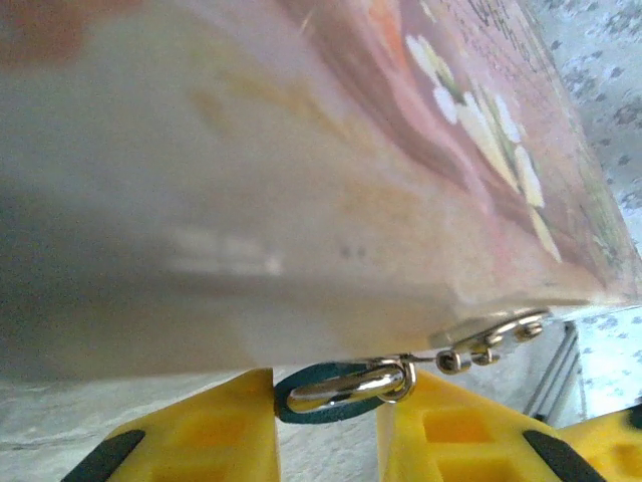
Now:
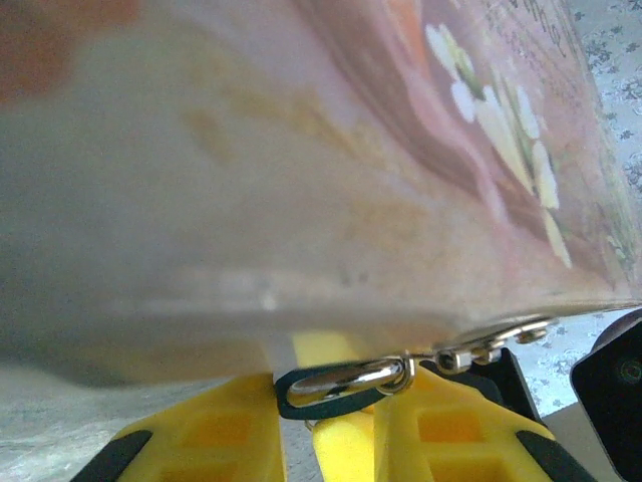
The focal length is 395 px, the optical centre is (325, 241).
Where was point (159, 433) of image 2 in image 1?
on the gripper
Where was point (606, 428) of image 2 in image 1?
out of view
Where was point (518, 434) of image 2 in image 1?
on the gripper
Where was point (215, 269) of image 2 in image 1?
moved
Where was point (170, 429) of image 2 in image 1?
on the gripper
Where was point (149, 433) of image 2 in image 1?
on the gripper
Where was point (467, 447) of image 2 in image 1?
on the gripper
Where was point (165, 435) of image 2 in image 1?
on the gripper
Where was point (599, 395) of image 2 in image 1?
out of view
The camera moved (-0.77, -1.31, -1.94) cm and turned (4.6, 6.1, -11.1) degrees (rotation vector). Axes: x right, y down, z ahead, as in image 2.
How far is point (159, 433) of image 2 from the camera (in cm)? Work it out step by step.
Match in image 1: it moves with the camera, so can't triangulate
Estimated depth ≈ 6.3 cm
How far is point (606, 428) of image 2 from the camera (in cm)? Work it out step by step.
Match in image 1: out of view, so can't triangulate
Estimated depth ≈ 13.3 cm
